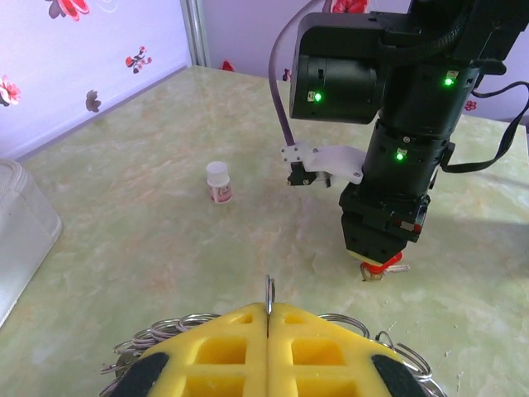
How much jaw opening does the small white bottle require?
Answer:
2.8cm
How far is the white case from me, looking through this camera?
Answer:
34.5cm
how far apart the white case at x=30, y=223 and the small white bottle at x=219, y=184
Answer:
21.0cm
Let me know the depth of the small white bottle.
Answer:
40.8cm
I need the length of the small white bottle.
Answer:
5.6cm
